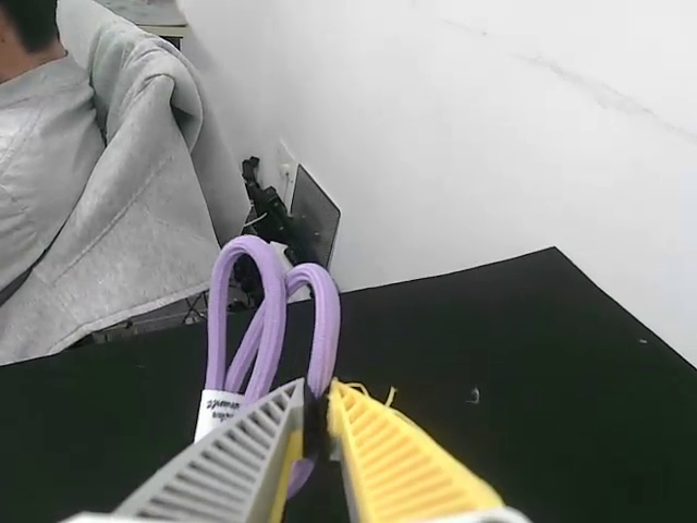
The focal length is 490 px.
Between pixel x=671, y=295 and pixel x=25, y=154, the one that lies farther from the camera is pixel x=671, y=295.
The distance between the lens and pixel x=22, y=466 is 388 millimeters.
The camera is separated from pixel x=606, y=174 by 660 millimeters.
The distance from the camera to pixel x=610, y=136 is 643 millimeters.
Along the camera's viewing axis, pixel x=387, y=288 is 594 millimeters out.
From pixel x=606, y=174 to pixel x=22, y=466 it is 718 millimeters.
